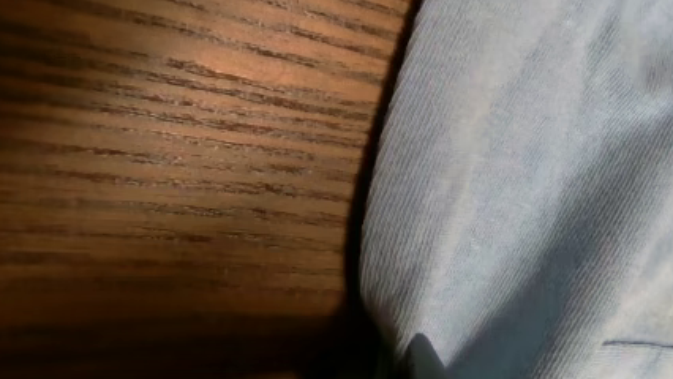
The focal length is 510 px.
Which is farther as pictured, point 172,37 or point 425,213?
point 425,213

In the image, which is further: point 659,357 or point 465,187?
point 659,357

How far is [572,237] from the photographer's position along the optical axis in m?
0.109

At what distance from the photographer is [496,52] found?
0.090 meters

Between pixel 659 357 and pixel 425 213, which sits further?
pixel 659 357

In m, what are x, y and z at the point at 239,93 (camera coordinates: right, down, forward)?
(-0.014, -0.014, 0.075)

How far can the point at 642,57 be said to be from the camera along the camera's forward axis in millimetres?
106

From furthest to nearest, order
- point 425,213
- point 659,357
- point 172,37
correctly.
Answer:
point 659,357, point 425,213, point 172,37

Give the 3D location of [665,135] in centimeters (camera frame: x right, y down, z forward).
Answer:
(7.6, -1.2, 11.0)

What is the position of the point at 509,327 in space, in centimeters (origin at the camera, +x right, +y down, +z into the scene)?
(3.8, 3.0, 10.9)

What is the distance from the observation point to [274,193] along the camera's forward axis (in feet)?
0.268

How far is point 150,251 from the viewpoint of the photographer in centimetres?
7.6

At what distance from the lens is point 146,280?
77mm

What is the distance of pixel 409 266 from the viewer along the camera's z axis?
0.296 feet

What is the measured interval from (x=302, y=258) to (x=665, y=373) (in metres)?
0.125

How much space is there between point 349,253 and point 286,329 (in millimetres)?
17

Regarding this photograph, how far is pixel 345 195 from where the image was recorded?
87 millimetres

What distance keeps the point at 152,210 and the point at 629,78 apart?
0.326 feet

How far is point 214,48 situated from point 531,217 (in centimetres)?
7.2

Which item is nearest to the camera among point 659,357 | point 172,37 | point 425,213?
point 172,37

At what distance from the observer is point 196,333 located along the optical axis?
0.083 m

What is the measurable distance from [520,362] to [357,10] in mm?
81
